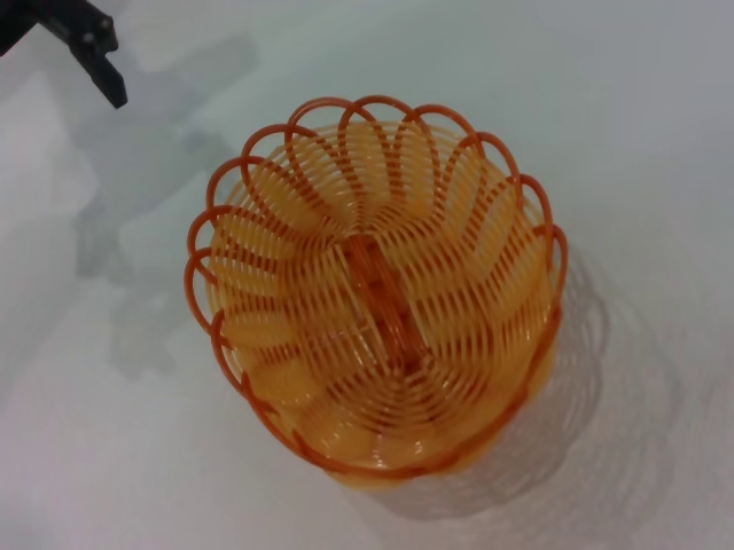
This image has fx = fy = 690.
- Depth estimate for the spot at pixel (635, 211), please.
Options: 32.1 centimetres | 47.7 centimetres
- 32.1 centimetres
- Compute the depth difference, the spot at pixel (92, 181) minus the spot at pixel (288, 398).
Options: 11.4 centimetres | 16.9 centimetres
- 16.9 centimetres
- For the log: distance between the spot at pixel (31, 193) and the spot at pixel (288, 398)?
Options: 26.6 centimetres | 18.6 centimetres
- 26.6 centimetres
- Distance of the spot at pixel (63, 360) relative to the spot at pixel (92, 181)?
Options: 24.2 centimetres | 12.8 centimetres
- 12.8 centimetres
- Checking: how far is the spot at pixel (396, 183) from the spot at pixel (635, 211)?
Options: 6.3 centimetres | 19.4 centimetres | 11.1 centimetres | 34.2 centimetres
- 11.1 centimetres
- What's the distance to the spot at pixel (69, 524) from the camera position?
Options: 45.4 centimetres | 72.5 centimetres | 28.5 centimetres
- 28.5 centimetres
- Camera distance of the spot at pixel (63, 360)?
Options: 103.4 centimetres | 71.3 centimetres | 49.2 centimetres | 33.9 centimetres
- 33.9 centimetres
